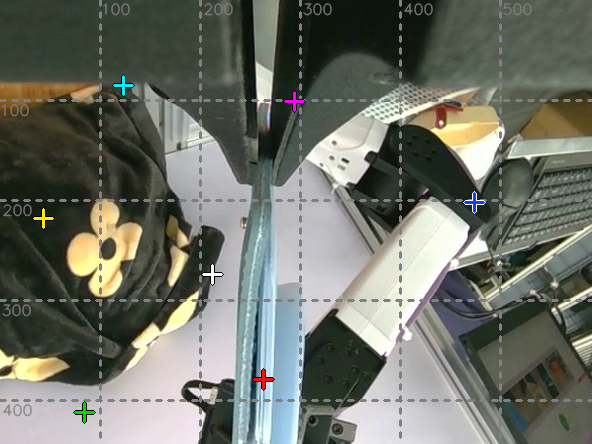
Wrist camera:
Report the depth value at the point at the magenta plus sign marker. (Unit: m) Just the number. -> 0.090
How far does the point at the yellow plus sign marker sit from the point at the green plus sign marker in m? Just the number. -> 0.267
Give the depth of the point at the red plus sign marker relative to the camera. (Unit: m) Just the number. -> 0.142
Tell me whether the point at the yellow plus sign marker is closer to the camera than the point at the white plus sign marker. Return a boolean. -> true
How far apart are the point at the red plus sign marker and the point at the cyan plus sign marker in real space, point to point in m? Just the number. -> 0.615
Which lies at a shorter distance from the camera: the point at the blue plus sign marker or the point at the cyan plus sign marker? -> point at the blue plus sign marker
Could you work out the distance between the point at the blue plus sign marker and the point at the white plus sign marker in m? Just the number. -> 0.353
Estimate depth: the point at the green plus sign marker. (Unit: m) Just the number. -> 0.628
